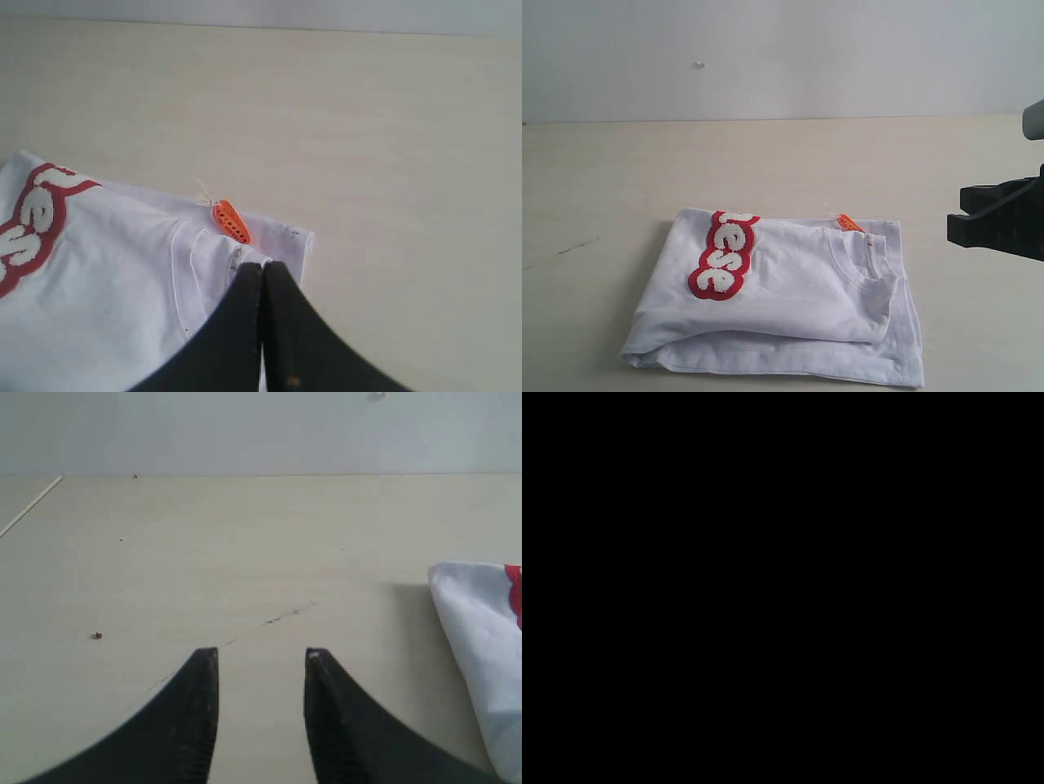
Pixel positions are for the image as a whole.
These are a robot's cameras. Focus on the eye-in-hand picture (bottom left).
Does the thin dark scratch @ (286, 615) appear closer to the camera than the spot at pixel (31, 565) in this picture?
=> yes
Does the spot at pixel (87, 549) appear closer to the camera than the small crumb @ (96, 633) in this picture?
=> no
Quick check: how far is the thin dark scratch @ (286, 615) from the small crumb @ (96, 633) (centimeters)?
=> around 17.9 cm
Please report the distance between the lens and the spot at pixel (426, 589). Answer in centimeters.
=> around 41.8 cm
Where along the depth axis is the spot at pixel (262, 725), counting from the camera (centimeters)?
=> around 29.3 cm
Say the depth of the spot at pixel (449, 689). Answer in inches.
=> around 12.4 in
